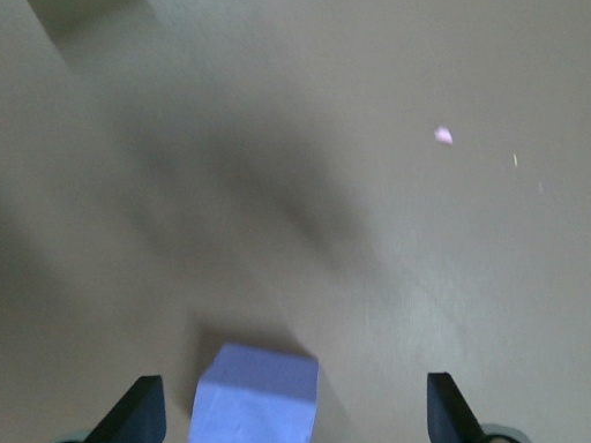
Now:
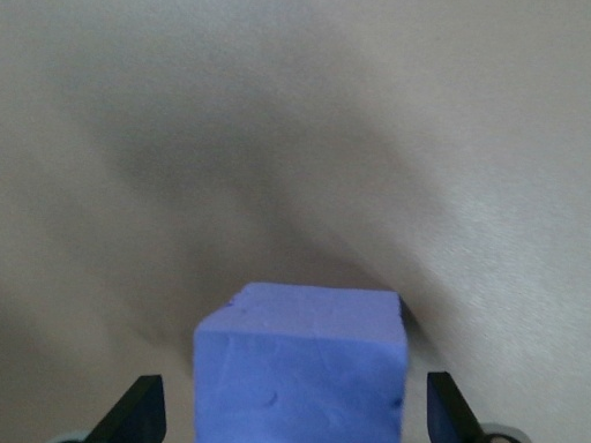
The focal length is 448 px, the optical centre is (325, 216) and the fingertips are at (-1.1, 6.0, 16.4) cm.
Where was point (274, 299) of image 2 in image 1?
[242, 360]
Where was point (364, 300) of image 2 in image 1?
[297, 366]
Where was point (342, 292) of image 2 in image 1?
[284, 359]
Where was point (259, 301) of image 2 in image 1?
[233, 362]
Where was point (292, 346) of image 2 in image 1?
[253, 395]
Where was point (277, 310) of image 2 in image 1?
[245, 371]
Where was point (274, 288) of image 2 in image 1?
[241, 350]
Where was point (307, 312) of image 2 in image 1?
[263, 373]
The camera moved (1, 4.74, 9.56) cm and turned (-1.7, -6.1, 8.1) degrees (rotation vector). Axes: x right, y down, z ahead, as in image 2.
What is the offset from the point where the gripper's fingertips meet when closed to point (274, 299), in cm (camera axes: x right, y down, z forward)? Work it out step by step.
In image 1: (242, 360)
Lens distortion: small
Without the rotation = (242, 360) rotated by (1.7, 6.1, -8.1) degrees = (311, 351)
Disparity in y = 351 - 299 = 52 px
Pixels from centre = 351 - 216 = 135 px
Depth = (focal length * move down - pixels from centre * move ahead) / disparity = (448 * 4.74 - 135 * 9.56) / 52 = (2123.52 - 1290.6) / 52 = 832.92 / 52 = 16.0 cm
Right of the camera = (x - centre x) * depth / focal length = (274 - 325) * 16.0 / 448 = -1.8 cm
Down from the camera = (y - centre y) * depth / focal length = (299 - 216) * 16.0 / 448 = 3.0 cm
From the fingertips = (right, down, depth) - fingertips = (-1.8, 3.0, 16.0) - (-1.1, 6.0, 16.4) = (-0.7, -3.0, -0.4) cm
Between the fingers? no
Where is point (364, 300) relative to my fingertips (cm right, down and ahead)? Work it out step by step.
In image 1: (297, 366)
Lens distortion: small
Without the rotation = (297, 366) rotated by (1.7, 6.1, -8.1) degrees = (365, 351)
Disparity in y = 351 - 300 = 51 px
Pixels from centre = 351 - 216 = 135 px
Depth = (focal length * move down - pixels from centre * move ahead) / disparity = (448 * 4.74 - 135 * 9.56) / 51 = (2123.52 - 1290.6) / 51 = 832.92 / 51 = 16.3 cm
Right of the camera = (x - centre x) * depth / focal length = (364 - 325) * 16.3 / 448 = 1.4 cm
Down from the camera = (y - centre y) * depth / focal length = (300 - 216) * 16.3 / 448 = 3.1 cm
From the fingertips = (right, down, depth) - fingertips = (1.4, 3.1, 16.3) - (-1.1, 6.0, 16.4) = (2.5, -2.9, -0.1) cm
Between the fingers? no
